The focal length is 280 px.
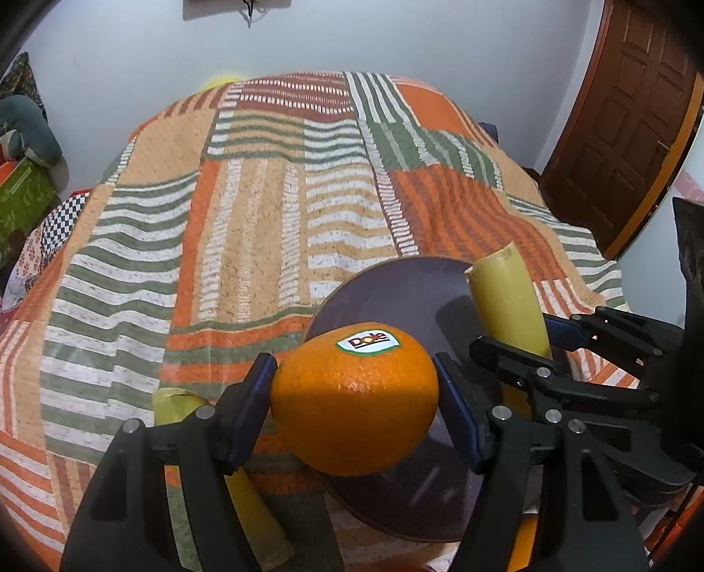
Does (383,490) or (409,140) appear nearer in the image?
(383,490)

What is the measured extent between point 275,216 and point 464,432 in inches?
8.79

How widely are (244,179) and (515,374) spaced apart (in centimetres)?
27.7

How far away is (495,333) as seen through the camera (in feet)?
0.433

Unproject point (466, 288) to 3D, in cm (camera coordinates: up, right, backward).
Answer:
(-0.2, 8.5, -19.3)

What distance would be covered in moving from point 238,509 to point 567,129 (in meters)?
2.283

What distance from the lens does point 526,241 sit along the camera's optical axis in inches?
9.83

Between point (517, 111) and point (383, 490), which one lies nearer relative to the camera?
point (383, 490)

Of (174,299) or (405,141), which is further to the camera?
(405,141)

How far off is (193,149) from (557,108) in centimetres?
219.9

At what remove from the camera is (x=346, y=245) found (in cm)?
21.9

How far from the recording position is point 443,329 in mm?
178

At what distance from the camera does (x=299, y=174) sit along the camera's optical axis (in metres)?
0.278

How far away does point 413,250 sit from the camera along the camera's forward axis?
8.74 inches

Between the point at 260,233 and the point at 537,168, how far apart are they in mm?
2272

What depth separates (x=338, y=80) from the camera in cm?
40.7

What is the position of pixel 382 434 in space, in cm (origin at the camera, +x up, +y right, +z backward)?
(-4.6, 0.9, -7.8)

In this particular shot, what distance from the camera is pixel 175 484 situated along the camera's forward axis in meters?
0.103

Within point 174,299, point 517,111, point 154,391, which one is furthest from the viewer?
point 517,111

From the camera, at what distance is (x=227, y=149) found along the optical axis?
26.4 cm

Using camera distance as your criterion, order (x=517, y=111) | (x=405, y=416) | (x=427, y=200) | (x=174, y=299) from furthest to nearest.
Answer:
(x=517, y=111), (x=427, y=200), (x=174, y=299), (x=405, y=416)

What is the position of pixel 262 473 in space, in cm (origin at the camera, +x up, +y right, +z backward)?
(-10.4, -5.0, -12.2)

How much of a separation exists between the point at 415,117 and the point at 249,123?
0.263 m
